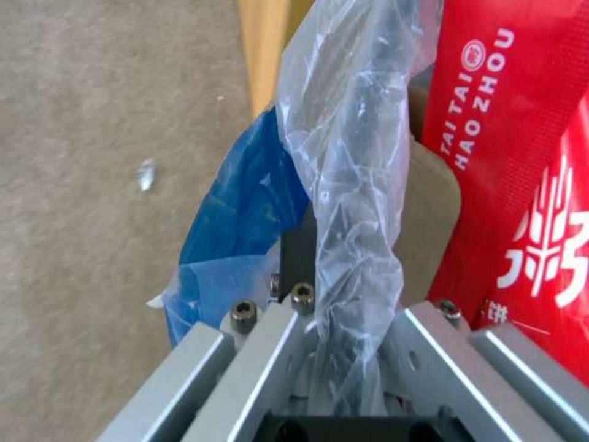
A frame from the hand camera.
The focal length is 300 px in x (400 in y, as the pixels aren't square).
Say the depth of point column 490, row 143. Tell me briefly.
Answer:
The depth is 10.8 cm.
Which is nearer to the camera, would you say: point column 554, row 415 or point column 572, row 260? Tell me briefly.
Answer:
Point column 554, row 415 is nearer.
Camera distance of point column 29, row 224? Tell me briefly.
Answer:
Around 38.4 cm.
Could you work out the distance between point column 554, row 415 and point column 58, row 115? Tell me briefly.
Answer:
56.6 cm
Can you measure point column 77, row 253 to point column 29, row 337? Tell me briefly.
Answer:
Looks like 8.5 cm.
